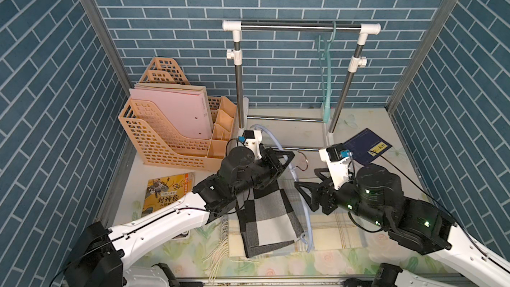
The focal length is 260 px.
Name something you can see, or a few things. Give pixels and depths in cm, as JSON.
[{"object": "pink file folder", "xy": [188, 114], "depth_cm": 92.3}]
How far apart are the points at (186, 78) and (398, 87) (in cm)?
92.8
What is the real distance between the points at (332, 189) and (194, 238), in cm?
52.4
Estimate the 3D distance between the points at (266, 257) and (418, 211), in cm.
49.8
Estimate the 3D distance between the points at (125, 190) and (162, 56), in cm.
52.9
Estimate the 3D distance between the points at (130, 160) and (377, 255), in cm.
96.1
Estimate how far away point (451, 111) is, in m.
0.892
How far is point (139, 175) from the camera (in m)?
1.011
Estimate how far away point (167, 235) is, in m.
0.487
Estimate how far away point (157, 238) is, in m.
0.470
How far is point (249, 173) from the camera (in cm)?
57.6
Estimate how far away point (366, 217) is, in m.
0.520
